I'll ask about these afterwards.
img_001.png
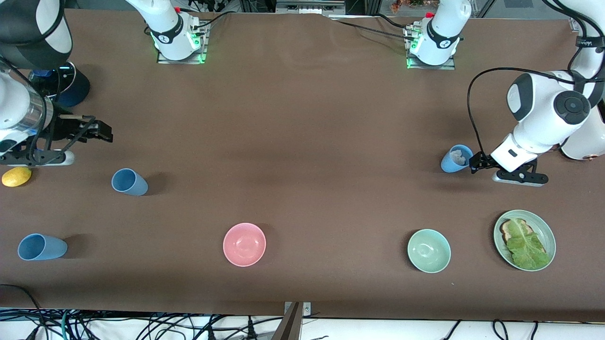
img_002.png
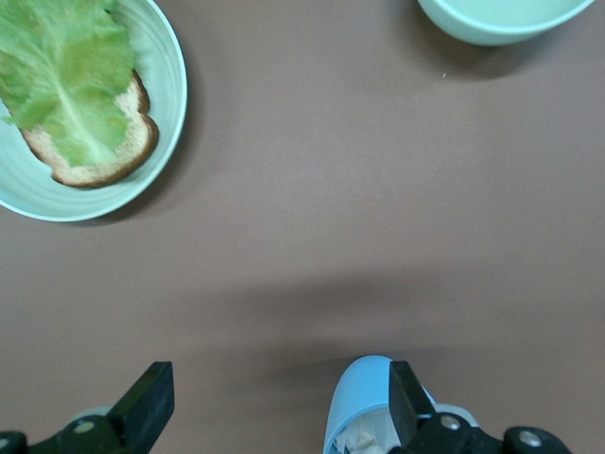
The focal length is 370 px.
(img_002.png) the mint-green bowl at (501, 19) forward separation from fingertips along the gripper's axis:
0.118 m.
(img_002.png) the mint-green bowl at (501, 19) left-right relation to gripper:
Right.
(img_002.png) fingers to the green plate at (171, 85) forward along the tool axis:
0.142 m.
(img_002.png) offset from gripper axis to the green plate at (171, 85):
Left by 0.097 m, then up by 0.167 m.
